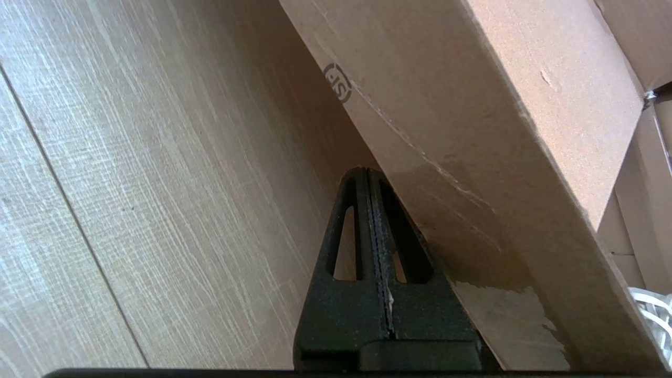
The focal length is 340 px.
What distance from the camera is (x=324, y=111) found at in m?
0.235
